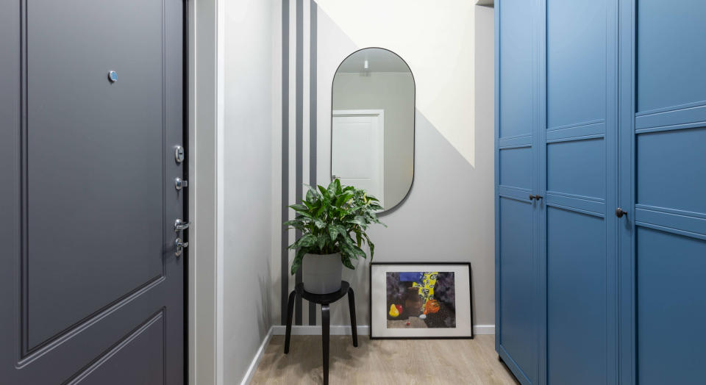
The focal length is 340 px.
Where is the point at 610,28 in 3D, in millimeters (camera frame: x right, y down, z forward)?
(867, -553, 1133)

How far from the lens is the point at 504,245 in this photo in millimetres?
1979

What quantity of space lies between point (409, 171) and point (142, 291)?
1.78m

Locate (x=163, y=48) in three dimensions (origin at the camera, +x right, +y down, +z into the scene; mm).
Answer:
(-653, -495, 1161)

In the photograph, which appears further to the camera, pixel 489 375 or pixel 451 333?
pixel 451 333

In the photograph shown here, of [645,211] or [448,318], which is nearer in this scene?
[645,211]

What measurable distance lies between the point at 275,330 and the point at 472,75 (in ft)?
7.55

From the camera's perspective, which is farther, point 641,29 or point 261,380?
point 261,380

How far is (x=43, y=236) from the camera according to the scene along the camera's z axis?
0.70 m

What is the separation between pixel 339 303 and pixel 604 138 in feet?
6.15

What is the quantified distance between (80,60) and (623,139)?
5.06 feet

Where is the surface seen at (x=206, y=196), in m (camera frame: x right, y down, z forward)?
(-0.61, 0.02, 1.39)

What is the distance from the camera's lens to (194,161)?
4.48 ft

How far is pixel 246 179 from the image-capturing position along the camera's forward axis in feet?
5.96

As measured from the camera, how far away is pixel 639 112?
40.4 inches

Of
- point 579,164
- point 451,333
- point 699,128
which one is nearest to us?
point 699,128

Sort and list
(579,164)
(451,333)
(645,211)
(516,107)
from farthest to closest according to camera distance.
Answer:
1. (451,333)
2. (516,107)
3. (579,164)
4. (645,211)

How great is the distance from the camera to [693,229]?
871 mm

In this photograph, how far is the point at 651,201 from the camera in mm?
1003

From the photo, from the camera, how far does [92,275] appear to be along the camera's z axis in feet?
2.76

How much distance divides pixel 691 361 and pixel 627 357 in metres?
0.21

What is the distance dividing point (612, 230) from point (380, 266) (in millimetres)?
1500

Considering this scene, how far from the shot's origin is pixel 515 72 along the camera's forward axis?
1832 mm
